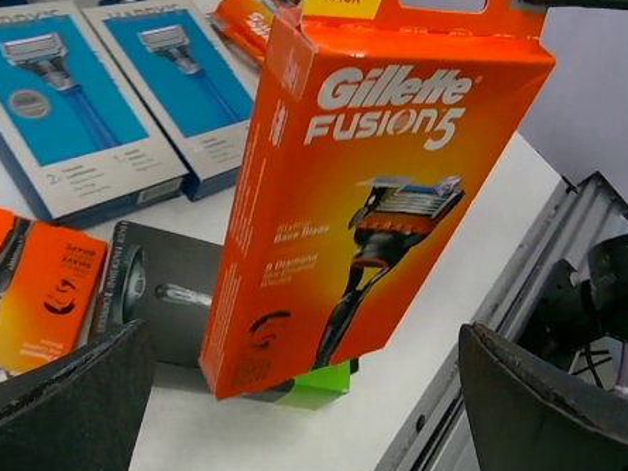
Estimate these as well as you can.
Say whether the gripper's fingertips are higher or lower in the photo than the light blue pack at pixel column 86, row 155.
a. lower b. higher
a. lower
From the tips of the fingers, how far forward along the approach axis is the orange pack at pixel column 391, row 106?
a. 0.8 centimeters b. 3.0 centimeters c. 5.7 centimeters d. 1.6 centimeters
c. 5.7 centimeters
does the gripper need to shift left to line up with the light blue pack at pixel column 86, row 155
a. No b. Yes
b. Yes
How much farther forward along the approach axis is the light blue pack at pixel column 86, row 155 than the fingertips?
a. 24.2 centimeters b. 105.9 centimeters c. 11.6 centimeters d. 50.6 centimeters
a. 24.2 centimeters
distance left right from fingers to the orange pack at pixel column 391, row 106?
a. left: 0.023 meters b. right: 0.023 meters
b. right: 0.023 meters
